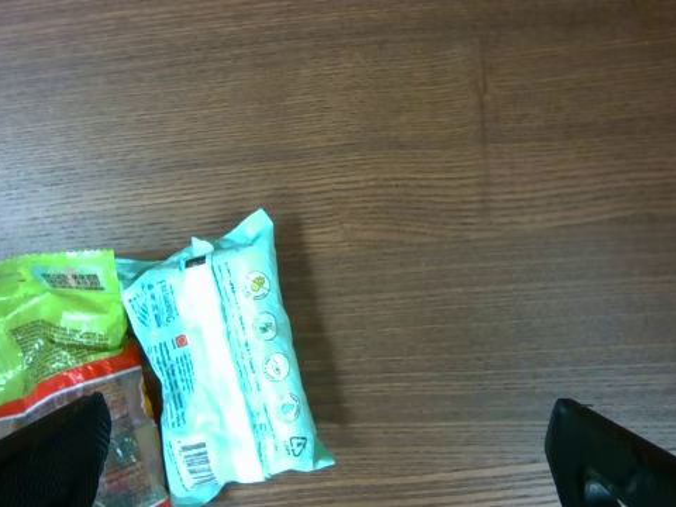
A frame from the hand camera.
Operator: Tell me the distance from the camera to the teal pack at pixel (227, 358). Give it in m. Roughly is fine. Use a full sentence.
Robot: Judging by eye, the teal pack at pixel (227, 358) is 0.20 m from the camera.
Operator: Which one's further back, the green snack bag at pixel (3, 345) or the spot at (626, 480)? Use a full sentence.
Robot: Given the green snack bag at pixel (3, 345) and the spot at (626, 480), the farther one from the lens is the green snack bag at pixel (3, 345).
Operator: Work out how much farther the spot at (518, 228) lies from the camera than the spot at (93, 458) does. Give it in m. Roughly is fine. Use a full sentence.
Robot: Measured from the camera, the spot at (518, 228) sits behind the spot at (93, 458) by 0.15 m.
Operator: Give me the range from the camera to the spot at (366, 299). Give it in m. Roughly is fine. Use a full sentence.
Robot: The spot at (366, 299) lies at roughly 0.23 m from the camera.
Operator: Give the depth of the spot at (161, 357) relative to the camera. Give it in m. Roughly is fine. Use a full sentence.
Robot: The spot at (161, 357) lies at roughly 0.21 m from the camera.
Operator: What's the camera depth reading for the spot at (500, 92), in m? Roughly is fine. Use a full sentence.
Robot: The camera sees the spot at (500, 92) at a depth of 0.24 m.
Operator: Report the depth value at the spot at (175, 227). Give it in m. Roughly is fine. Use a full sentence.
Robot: The camera sees the spot at (175, 227) at a depth of 0.24 m.
